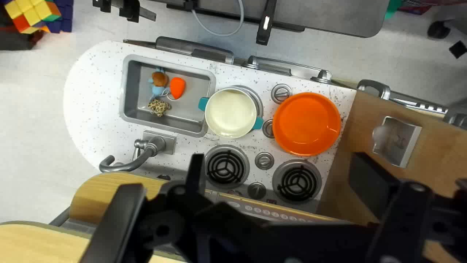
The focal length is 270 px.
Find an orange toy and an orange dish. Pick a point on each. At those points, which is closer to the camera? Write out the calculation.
Orange toy: pixel (177, 82), depth ≈ 74.0 cm
Orange dish: pixel (307, 116), depth ≈ 66.4 cm
Comparison: 66.4 < 74.0
Closer: orange dish
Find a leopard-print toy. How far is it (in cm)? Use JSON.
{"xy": [159, 106], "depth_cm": 77.1}
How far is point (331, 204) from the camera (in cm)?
67.2
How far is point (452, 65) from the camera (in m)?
1.122
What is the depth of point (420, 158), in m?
0.395
